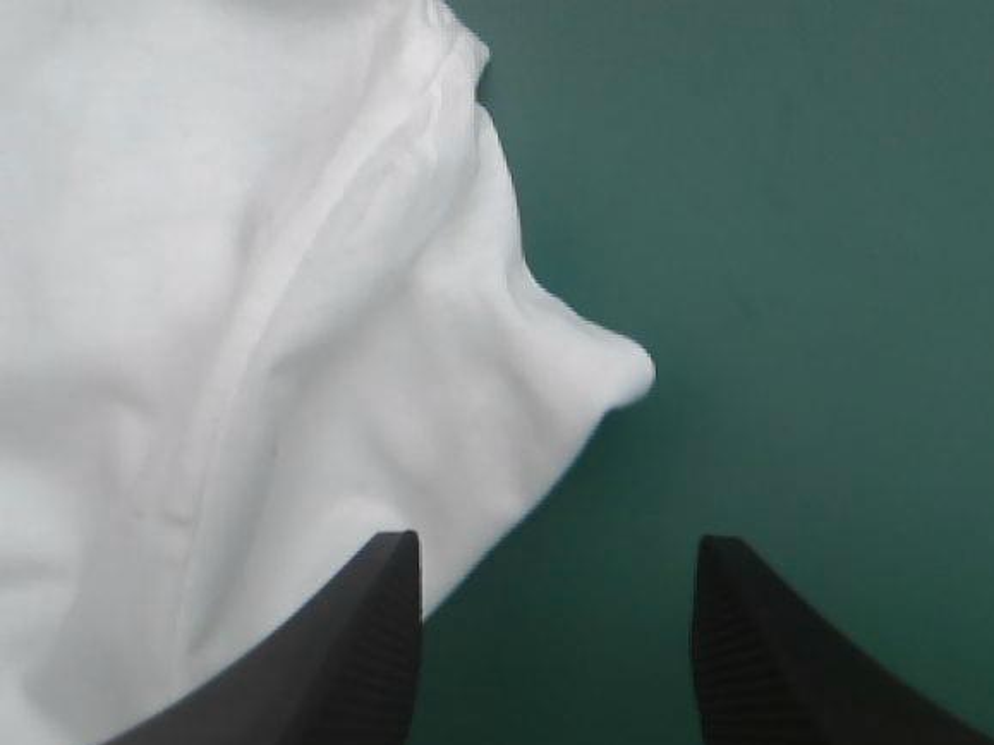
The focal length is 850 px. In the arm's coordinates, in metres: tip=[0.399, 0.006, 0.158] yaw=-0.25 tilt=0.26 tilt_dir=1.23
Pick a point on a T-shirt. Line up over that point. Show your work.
T-shirt: at (258, 328)
Where the gripper would land: (544, 477)
Offset right in the picture ≈ -0.063 m
Offset up in the picture ≈ 0.033 m
Picture right, in the arm's axes = (cos(yaw), sin(yaw)) = (cos(-0.25), sin(-0.25)) = (0.969, -0.247)
Picture up, in the arm's axes = (-sin(yaw), cos(yaw)) = (0.247, 0.969)
Move = offset right × picture right + offset up × picture up = -0.063 × (0.969, -0.247) + 0.033 × (0.247, 0.969) = (-0.053, 0.048) m
Target = tip + move = (0.399, 0.006) + (-0.053, 0.048) = (0.346, 0.054) m
Length of the move = √((-0.053)² + 0.048²) = 0.072 m
Lined up before moving (within 0.02 m)? 0.072 ≥ 0.02, so no
